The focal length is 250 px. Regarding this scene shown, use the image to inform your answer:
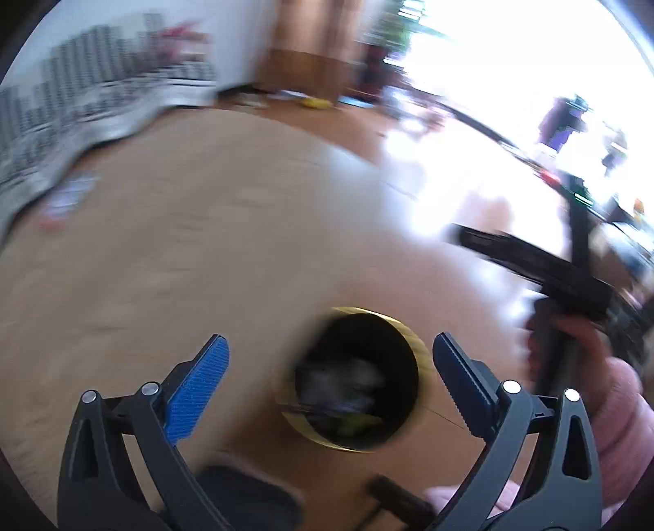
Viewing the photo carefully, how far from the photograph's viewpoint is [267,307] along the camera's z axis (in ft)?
0.67

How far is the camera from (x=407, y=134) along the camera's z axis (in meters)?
1.68

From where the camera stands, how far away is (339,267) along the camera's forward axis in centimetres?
24.2

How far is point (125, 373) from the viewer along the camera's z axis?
143 mm

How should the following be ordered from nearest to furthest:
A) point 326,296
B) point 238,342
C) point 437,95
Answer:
point 238,342 → point 326,296 → point 437,95

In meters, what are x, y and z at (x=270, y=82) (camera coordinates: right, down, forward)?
(-0.498, -1.597, 1.730)

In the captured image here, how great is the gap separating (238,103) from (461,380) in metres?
2.18

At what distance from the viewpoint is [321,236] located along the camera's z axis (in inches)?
10.32

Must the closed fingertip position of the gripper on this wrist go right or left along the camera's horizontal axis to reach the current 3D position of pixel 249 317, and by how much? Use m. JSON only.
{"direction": "left", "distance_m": 0.064}

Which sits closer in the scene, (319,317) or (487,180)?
(319,317)

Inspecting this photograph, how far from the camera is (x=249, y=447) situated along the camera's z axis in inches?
5.46

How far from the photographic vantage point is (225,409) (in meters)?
0.15

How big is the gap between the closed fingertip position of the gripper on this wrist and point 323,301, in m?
0.09

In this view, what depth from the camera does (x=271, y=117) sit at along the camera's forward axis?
149.0cm

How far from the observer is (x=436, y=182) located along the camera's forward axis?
1.30 m

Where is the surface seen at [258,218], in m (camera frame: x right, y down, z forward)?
(-0.075, -0.051, 0.265)

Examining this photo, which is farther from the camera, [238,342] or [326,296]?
[326,296]

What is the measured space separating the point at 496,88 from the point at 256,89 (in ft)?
8.59

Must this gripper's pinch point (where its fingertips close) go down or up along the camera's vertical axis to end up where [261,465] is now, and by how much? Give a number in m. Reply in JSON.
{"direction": "down", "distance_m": 0.109}

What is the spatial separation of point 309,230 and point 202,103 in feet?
3.54

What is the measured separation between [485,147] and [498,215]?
1391mm

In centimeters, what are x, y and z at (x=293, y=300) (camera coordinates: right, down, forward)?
(-2.9, 3.0, 21.4)

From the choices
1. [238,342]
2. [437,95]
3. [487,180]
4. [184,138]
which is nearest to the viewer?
[238,342]

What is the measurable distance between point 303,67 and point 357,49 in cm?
50.4

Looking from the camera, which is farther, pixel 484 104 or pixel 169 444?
pixel 484 104

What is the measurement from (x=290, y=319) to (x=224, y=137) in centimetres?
35.0

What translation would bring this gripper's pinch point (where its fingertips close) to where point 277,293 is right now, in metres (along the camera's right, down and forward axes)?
(-0.044, -0.010, 0.084)
